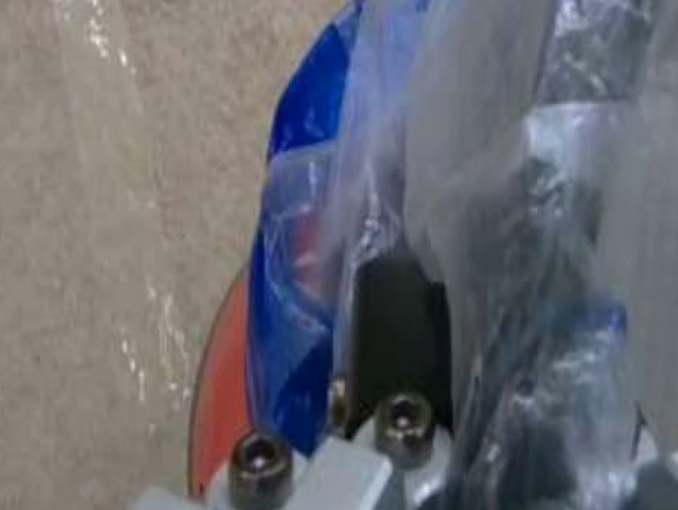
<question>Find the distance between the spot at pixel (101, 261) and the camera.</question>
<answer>about 43.0 cm</answer>
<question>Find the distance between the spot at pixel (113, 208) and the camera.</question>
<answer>about 44.0 cm</answer>
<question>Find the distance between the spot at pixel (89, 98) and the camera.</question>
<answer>about 45.1 cm</answer>
